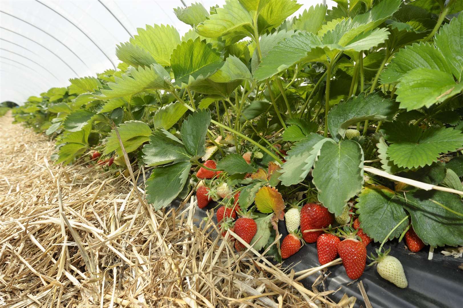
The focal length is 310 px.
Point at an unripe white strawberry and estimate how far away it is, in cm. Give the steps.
Pixel: (392, 271)
Endpoints: (381, 258), (406, 287)
Size in pixels = sqrt((406 - 381)^2 + (287 - 258)^2) = 38 px
Actual size ≈ 3.8 cm
Depth = focal length * actual size / size in pixels = 310 * 3.8 / 38 = 31.0 cm
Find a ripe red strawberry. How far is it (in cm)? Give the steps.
Pixel: (353, 257)
Endpoints: (348, 238), (357, 278)
Size in pixels = sqrt((357 - 348)^2 + (278 - 238)^2) = 41 px
Actual size ≈ 4.2 cm
Depth = focal length * actual size / size in pixels = 310 * 4.2 / 41 = 31.8 cm
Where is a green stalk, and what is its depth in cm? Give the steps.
Pixel: (231, 130)
Endpoints: (171, 91), (282, 162)
Size in pixels = sqrt((282 - 171)^2 + (162 - 91)^2) = 132 px
Actual size ≈ 17.8 cm
Depth = focal length * actual size / size in pixels = 310 * 17.8 / 132 = 41.8 cm
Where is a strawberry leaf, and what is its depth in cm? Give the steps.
Pixel: (339, 174)
Endpoints: (331, 212), (345, 141)
Size in pixels = sqrt((345 - 331)^2 + (212 - 141)^2) = 72 px
Actual size ≈ 7.1 cm
Depth = focal length * actual size / size in pixels = 310 * 7.1 / 72 = 30.6 cm
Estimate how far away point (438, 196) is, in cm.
31.6
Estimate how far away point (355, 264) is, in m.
0.318
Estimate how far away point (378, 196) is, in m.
0.338
